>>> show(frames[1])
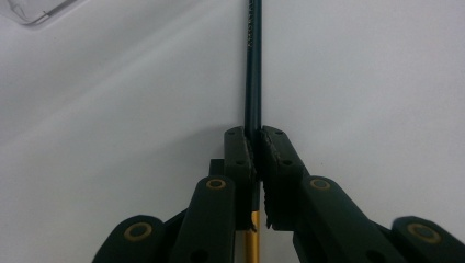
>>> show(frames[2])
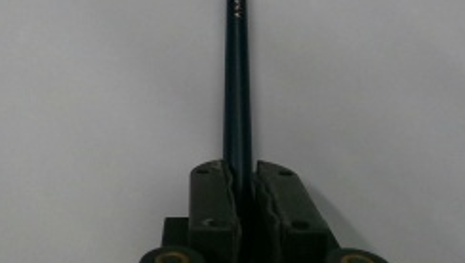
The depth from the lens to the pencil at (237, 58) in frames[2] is 12.2 cm.
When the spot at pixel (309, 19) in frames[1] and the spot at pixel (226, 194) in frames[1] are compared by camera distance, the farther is the spot at pixel (309, 19) in frames[1].
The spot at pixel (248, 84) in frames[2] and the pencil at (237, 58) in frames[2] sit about 0.9 cm from each other.
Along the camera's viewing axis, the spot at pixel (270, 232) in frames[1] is 10.1 cm out.
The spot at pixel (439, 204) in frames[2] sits 11.3 cm from the camera.
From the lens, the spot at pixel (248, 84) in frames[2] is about 12.1 cm away.
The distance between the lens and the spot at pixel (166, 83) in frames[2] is 12.2 cm.
